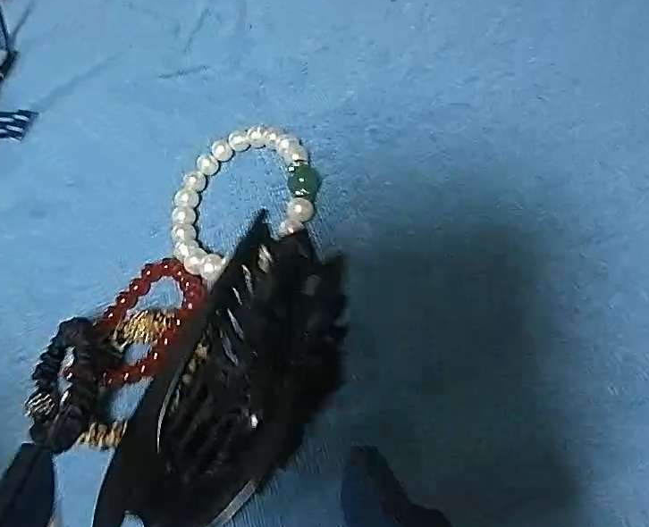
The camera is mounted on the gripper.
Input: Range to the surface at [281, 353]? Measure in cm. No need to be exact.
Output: 15 centimetres
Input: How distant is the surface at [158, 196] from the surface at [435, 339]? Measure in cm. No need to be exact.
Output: 14 centimetres
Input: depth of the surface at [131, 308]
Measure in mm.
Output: 215 millimetres
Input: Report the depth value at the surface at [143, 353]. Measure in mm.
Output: 199 millimetres
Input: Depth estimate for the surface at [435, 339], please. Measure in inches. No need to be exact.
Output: 7 inches
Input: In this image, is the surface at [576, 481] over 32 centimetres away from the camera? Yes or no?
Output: no
